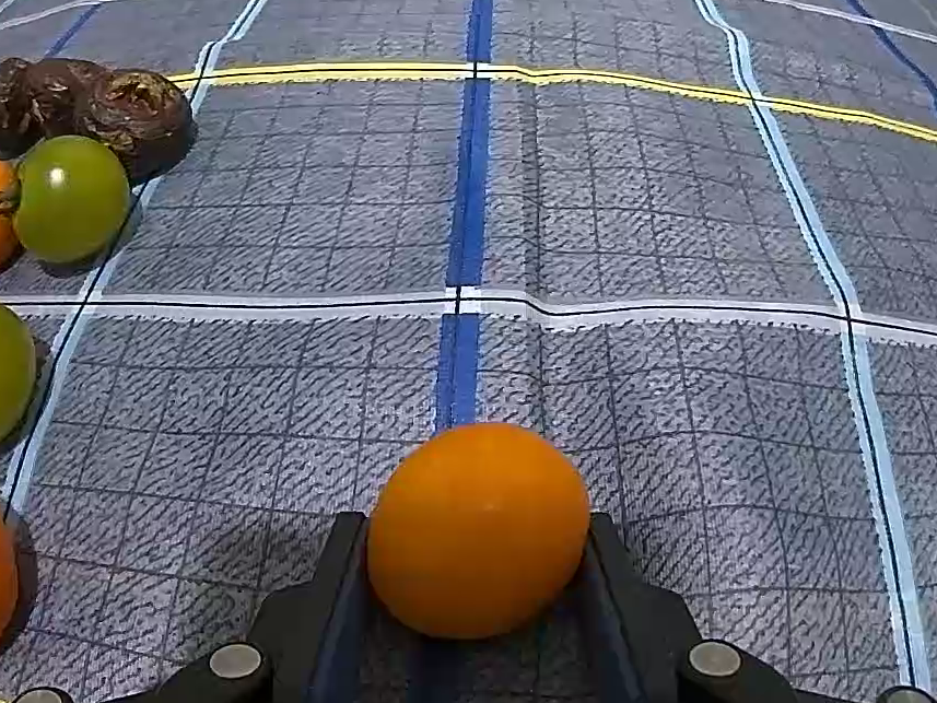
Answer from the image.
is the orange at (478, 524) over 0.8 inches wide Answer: Yes
